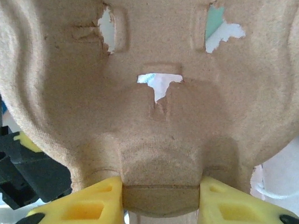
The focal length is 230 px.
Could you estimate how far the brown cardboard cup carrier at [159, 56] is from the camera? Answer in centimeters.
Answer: approx. 11.0cm
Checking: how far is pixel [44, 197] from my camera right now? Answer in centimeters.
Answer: approx. 16.6cm
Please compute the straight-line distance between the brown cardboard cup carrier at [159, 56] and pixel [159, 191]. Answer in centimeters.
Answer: approx. 6.2cm
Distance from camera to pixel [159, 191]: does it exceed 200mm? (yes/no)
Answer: no
